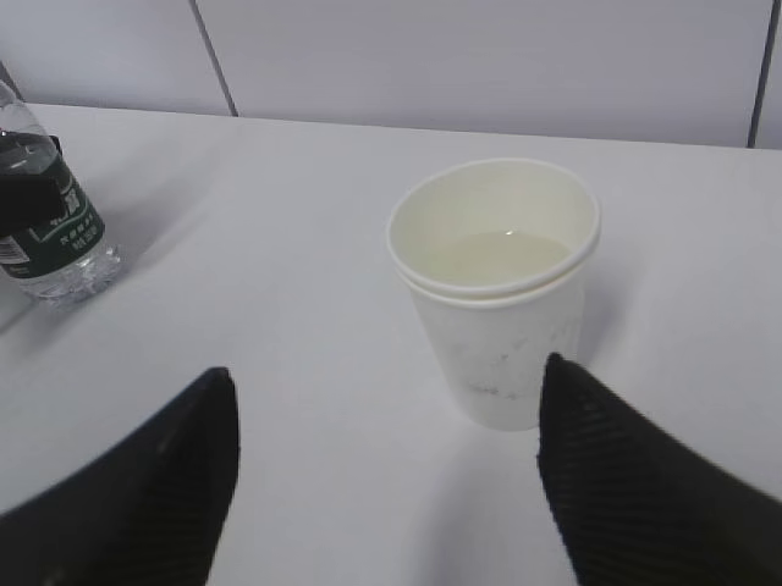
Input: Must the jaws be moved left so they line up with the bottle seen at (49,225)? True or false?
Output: True.
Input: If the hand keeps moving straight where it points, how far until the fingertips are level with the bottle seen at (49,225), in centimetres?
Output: 22.6 centimetres or so.
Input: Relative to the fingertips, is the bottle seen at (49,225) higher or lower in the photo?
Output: The bottle seen at (49,225) is higher in the photo.
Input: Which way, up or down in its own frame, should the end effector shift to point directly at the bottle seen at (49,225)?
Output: Move down.
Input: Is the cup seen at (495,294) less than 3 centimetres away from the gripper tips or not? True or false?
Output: False.
